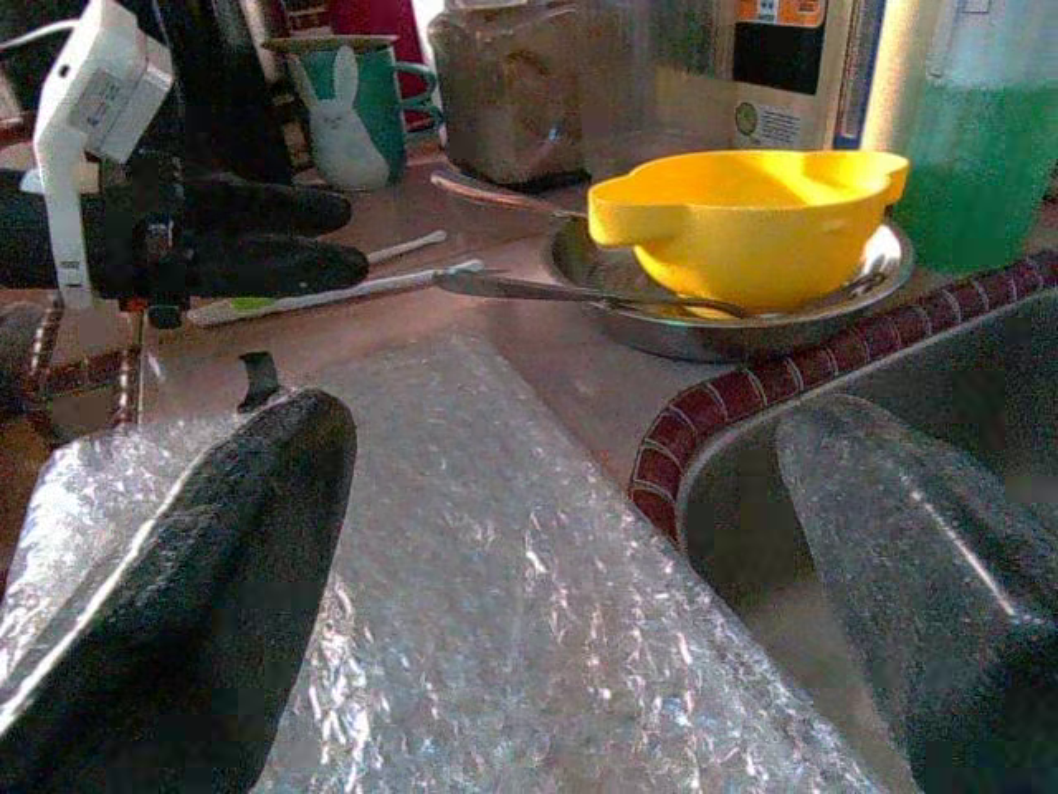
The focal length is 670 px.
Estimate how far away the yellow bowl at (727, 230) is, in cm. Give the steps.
Physical size: about 11.3 cm
Opposite edges: (590, 230), (875, 230)
Size in pixels = 875 - 590 = 285 px
Distance = focal length * physical size / size in pixels = 670 * 11.3 / 285 = 26.6 cm
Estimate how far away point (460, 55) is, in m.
0.44
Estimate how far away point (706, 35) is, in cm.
39.3
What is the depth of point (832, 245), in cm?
25.4
